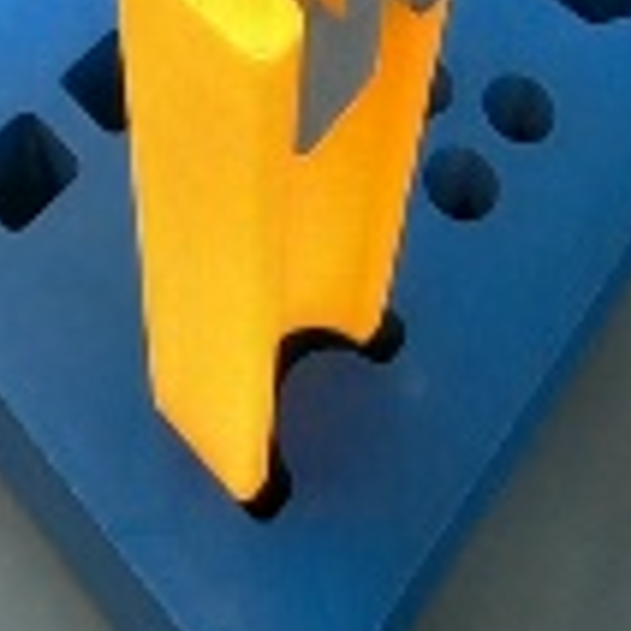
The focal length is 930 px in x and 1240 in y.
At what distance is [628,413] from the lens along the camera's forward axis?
0.888 ft

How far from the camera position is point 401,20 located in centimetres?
14.7

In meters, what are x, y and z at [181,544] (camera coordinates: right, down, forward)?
(-0.028, 0.035, 0.190)

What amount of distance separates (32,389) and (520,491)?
0.432 feet

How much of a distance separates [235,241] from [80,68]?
0.413 feet

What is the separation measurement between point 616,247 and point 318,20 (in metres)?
0.131

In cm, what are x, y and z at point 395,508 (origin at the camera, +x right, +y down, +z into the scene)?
(1.6, 3.0, 19.8)

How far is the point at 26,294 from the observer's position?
0.690 feet

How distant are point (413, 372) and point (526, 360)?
0.026 m

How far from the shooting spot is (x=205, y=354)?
16.5 cm

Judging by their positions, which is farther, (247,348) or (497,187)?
(497,187)

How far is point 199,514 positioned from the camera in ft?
0.633

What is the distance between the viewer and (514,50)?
0.257 m

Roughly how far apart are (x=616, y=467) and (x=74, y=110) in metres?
0.162

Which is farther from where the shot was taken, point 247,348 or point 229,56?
point 247,348

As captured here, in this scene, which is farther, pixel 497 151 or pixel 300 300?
pixel 497 151

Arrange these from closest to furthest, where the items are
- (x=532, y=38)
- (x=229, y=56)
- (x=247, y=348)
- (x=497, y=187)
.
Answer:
(x=229, y=56) < (x=247, y=348) < (x=497, y=187) < (x=532, y=38)

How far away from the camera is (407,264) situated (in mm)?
224

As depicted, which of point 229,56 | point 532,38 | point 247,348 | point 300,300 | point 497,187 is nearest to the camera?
point 229,56

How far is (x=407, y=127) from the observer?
164 mm

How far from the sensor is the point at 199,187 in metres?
0.137

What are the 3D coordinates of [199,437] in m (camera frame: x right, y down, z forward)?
(-0.024, 0.018, 0.188)

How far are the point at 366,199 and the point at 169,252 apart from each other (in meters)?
0.041
